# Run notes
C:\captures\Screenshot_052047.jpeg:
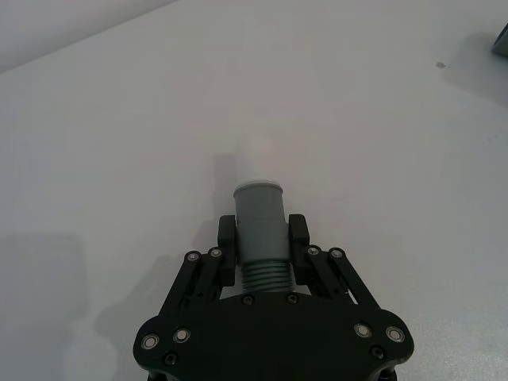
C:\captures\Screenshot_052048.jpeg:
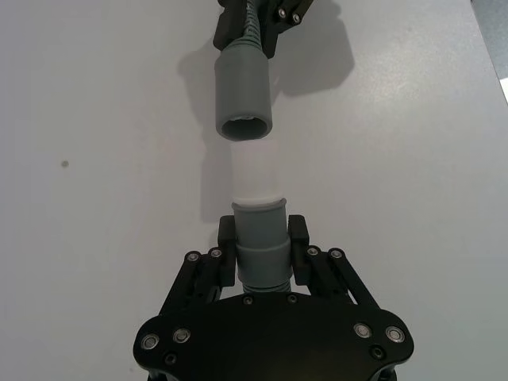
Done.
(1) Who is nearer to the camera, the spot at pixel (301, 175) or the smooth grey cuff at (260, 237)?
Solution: the smooth grey cuff at (260, 237)
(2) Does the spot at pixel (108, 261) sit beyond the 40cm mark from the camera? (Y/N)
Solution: N
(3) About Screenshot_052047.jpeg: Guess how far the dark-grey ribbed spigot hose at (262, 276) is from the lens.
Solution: 15.0cm
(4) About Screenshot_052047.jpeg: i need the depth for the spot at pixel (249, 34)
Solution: 26.5cm
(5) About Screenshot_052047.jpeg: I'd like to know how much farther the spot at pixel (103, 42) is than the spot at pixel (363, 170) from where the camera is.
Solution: 7.9cm
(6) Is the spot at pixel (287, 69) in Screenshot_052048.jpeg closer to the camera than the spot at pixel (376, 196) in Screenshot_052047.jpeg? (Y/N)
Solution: N
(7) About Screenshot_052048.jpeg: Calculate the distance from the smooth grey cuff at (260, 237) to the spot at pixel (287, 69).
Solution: 12.9cm
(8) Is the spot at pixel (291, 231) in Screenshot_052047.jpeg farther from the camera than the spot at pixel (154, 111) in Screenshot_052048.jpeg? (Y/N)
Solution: N
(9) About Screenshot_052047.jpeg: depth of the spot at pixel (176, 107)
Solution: 23.2cm
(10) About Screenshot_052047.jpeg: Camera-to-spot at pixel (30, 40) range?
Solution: 26.5cm
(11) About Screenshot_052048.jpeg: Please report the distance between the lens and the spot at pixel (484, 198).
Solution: 20.1cm
